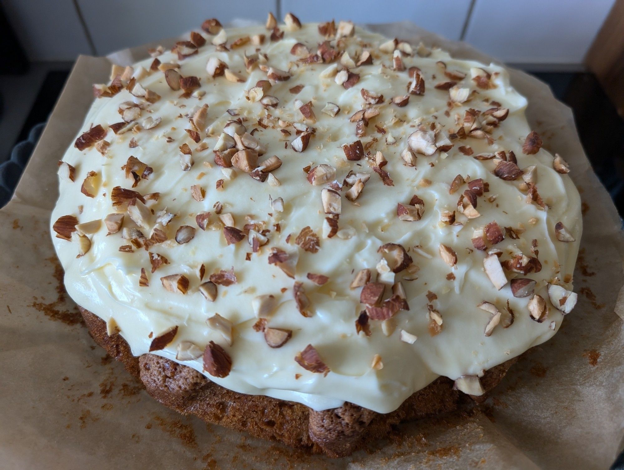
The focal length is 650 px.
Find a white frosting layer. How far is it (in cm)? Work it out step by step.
Location: (305, 208)
Endpoints: (55, 208), (575, 249)
Apparent size = √((575 − 55)² + (249 − 208)²) = 522 px
True size ≈ 23.3 cm
Depth = focal length × true size ÷ apparent size = 650 × 23.3 ÷ 522 = 29.0 cm
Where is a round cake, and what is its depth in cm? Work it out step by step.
Location: (312, 227)
Endpoints: (54, 209), (574, 254)
Apparent size = √((574 − 54)² + (254 − 209)²) = 522 px
True size ≈ 23.7 cm
Depth = focal length × true size ÷ apparent size = 650 × 23.7 ÷ 522 = 29.5 cm
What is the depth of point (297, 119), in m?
0.329
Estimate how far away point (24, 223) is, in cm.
36.4
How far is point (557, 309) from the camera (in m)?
0.295
